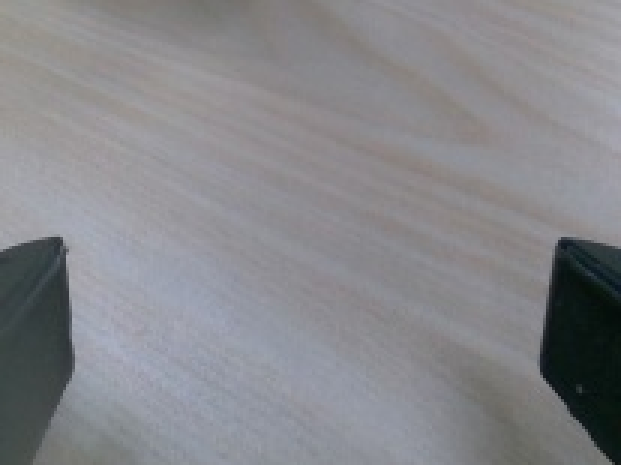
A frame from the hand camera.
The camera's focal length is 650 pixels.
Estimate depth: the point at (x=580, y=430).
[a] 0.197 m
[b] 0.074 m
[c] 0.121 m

c

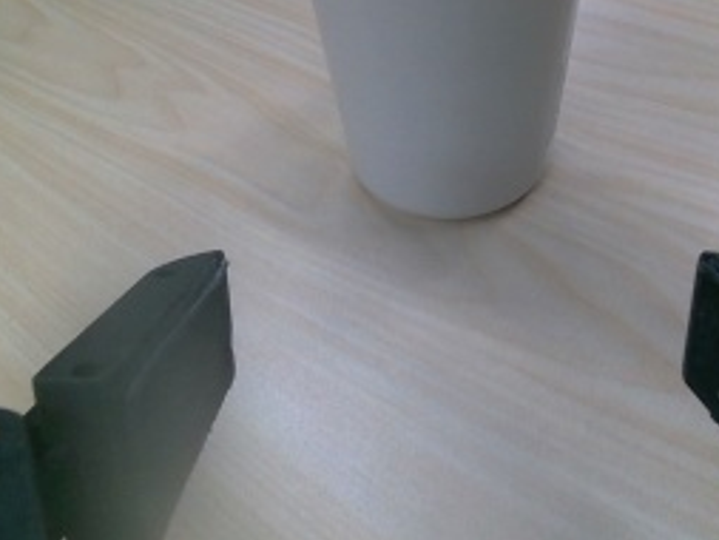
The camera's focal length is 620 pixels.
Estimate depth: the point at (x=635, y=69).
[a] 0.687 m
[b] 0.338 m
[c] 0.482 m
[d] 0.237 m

d

